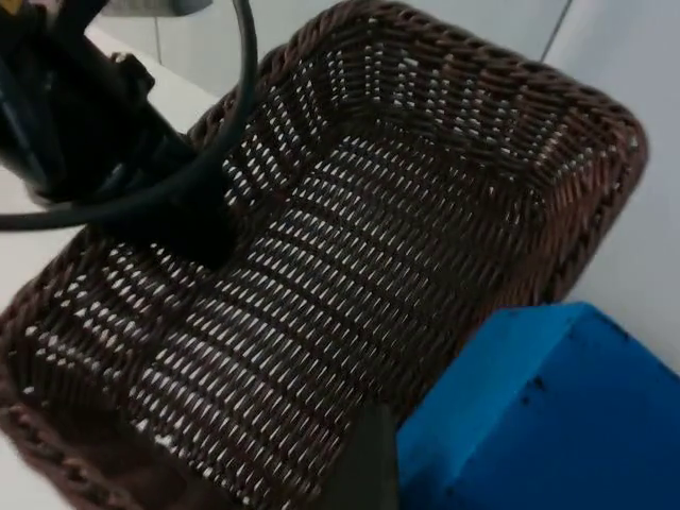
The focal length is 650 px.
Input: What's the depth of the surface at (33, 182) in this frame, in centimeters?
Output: 26.0
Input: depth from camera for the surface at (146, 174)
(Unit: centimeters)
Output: 28.6
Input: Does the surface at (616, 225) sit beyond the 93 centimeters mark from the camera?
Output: No
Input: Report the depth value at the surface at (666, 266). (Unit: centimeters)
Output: 55.1
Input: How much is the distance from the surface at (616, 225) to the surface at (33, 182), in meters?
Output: 0.460
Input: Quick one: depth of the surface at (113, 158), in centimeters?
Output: 27.6
